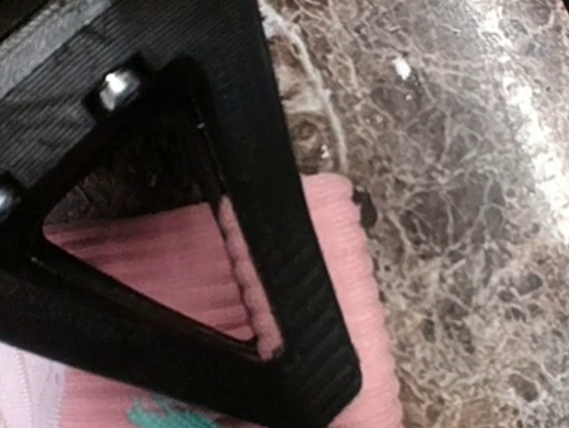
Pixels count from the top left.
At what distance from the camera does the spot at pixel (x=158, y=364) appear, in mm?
The camera is 70 millimeters from the spot at pixel (x=158, y=364).
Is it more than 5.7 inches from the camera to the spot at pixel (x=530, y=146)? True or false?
False.
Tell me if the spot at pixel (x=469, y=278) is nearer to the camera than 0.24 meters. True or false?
True.
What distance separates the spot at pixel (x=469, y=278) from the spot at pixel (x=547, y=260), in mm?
approx 17 millimeters
